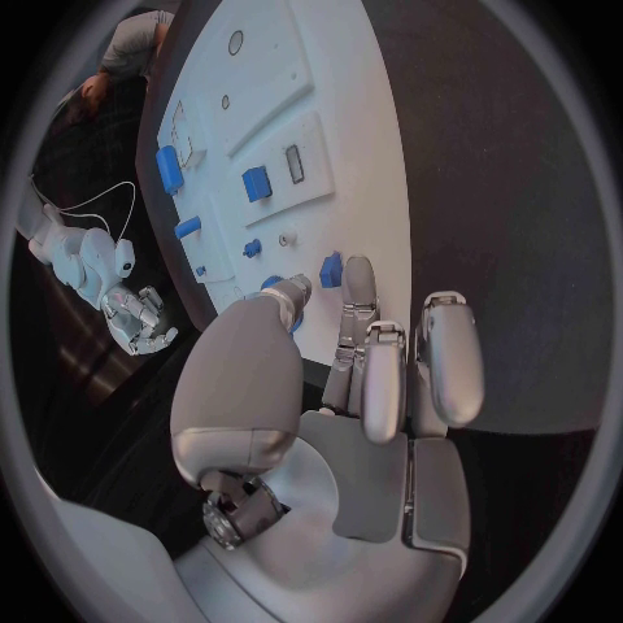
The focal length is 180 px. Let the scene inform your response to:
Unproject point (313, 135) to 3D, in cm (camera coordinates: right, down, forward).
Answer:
(0.0, -10.2, 10.3)

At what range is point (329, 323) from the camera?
0.193 m

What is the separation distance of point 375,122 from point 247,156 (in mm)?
121

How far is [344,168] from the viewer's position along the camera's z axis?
0.111m

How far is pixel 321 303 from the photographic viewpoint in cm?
18.6

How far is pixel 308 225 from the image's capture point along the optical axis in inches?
5.92

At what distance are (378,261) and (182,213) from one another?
344 millimetres

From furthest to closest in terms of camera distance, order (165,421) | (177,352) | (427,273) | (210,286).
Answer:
(177,352) > (165,421) > (210,286) > (427,273)

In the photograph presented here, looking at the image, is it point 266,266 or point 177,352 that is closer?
point 266,266

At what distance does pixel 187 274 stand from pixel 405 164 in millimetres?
516

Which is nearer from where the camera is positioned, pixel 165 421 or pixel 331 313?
pixel 331 313

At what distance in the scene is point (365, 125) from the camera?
0.293 feet

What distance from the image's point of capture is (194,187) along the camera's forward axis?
0.208m

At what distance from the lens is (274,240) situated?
7.04 inches

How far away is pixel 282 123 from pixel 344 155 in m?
0.059

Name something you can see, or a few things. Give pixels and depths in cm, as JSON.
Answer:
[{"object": "white task board", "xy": [370, 156], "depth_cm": 9.9}]

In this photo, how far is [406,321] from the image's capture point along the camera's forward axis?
0.145m

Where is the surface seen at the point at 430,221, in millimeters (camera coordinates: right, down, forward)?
(83, -52, 102)
